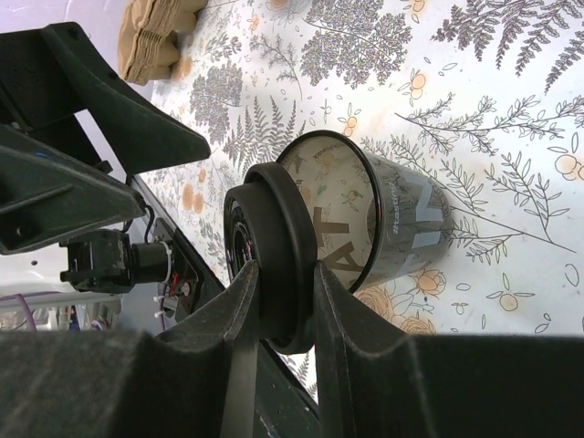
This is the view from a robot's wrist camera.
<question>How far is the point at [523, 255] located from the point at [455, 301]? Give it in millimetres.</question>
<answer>Approximately 48 mm.</answer>
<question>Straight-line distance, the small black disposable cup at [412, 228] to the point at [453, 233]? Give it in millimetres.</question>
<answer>Approximately 63 mm.</answer>
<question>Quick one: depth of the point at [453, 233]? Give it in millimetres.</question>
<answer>Approximately 221 mm.</answer>
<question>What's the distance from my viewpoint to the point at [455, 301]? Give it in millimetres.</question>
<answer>Approximately 218 mm.</answer>
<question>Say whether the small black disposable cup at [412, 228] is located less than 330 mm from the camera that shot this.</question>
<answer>Yes.</answer>
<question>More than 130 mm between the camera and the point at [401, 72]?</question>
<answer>Yes.</answer>
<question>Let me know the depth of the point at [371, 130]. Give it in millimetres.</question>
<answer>Approximately 271 mm.</answer>
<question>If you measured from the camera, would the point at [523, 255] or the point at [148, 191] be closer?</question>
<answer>The point at [523, 255].</answer>
